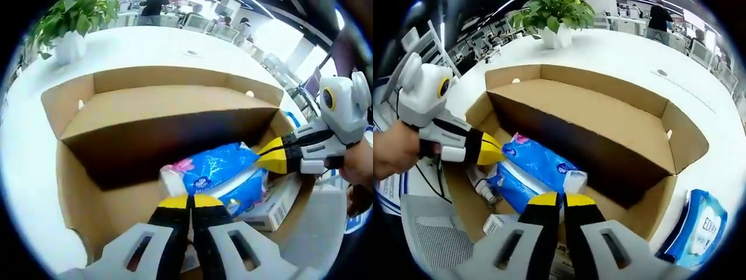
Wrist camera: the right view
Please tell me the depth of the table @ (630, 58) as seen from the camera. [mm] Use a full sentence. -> The table @ (630, 58) sits 314 millimetres from the camera.
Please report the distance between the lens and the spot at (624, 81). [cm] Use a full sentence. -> The spot at (624, 81) appears at a camera distance of 18.2 centimetres.
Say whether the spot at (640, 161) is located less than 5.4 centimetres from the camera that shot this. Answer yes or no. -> no
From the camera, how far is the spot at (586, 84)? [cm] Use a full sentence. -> The camera is separated from the spot at (586, 84) by 23.2 centimetres.
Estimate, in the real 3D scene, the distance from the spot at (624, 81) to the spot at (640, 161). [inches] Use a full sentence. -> The distance separating the spot at (624, 81) and the spot at (640, 161) is roughly 6.5 inches.
